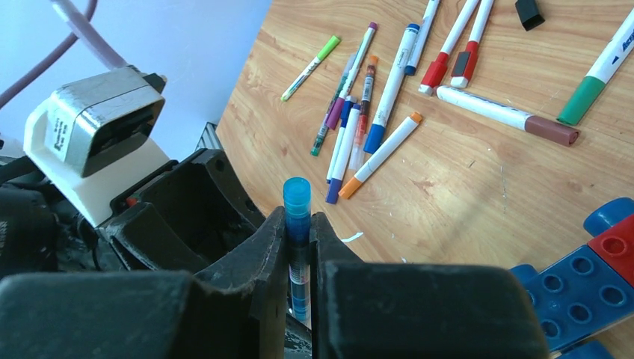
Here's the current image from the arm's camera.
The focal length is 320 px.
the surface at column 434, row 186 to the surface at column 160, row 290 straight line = 11.1 in
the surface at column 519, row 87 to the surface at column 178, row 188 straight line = 10.2 in
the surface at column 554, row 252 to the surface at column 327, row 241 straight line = 7.3 in
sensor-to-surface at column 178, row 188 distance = 7.3 in
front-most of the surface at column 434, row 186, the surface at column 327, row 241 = the surface at column 327, row 241
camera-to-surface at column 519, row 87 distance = 9.8 in
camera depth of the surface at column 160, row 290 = 1.3 in
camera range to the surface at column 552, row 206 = 8.4 in
